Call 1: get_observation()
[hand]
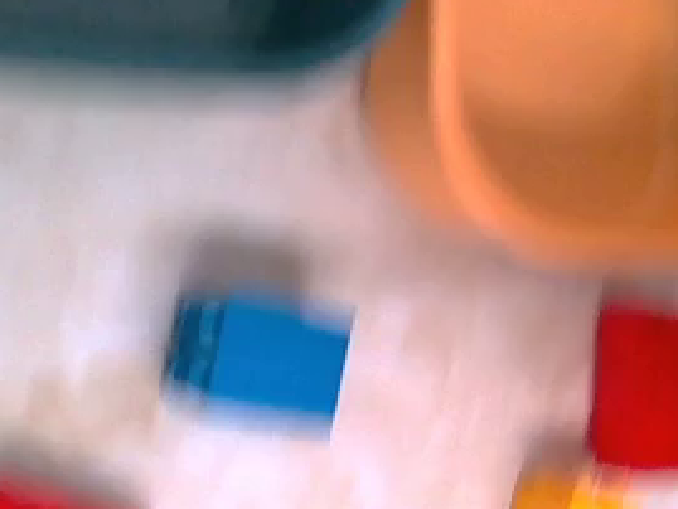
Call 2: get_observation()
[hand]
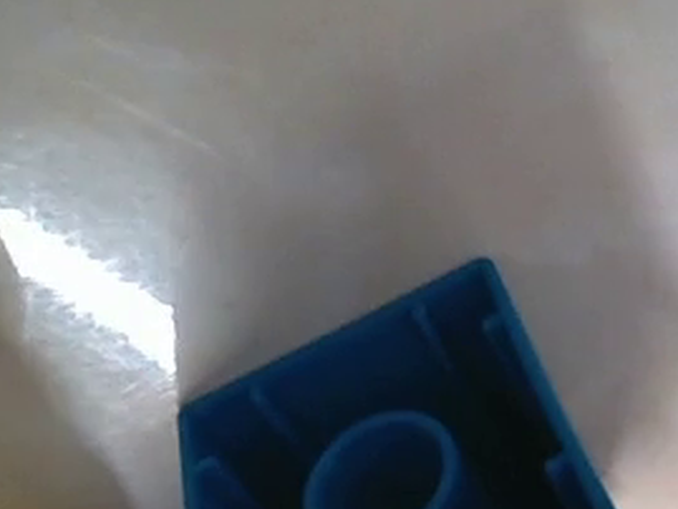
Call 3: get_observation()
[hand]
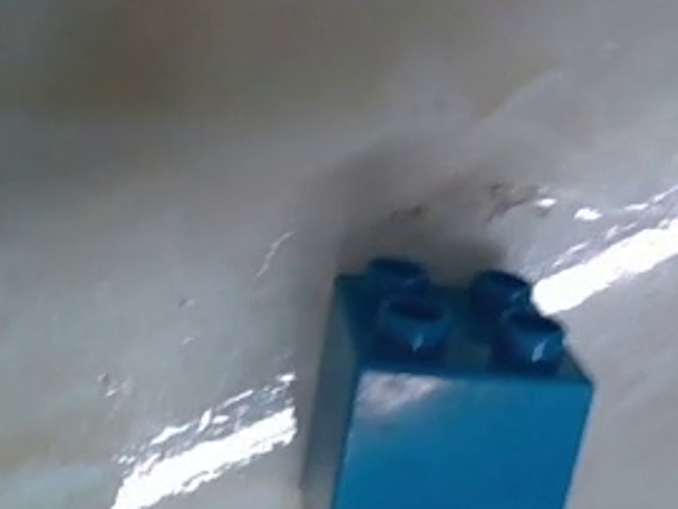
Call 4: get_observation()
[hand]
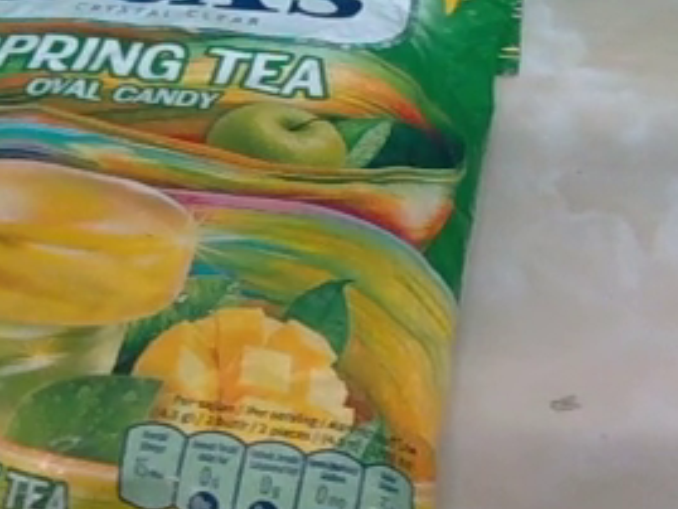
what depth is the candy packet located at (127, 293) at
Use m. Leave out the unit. 0.159
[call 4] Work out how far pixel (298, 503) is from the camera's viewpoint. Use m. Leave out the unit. 0.140
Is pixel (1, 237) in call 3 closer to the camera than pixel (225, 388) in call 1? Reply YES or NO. YES.
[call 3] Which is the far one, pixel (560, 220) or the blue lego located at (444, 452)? pixel (560, 220)
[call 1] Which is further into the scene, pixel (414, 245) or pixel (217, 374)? pixel (414, 245)
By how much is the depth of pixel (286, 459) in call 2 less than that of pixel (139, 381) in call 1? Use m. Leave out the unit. 0.200
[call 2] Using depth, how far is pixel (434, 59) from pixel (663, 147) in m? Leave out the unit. 0.023
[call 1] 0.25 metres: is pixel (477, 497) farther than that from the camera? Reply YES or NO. YES.
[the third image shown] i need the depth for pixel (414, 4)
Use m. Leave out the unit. 0.138
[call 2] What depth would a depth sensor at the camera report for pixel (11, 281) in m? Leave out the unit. 0.081
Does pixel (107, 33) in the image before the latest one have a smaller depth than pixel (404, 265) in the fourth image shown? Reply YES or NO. YES.
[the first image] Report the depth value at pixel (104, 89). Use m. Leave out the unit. 0.289
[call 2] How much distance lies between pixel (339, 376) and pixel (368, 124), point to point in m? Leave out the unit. 0.024
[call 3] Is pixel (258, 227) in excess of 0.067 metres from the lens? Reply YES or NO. YES.
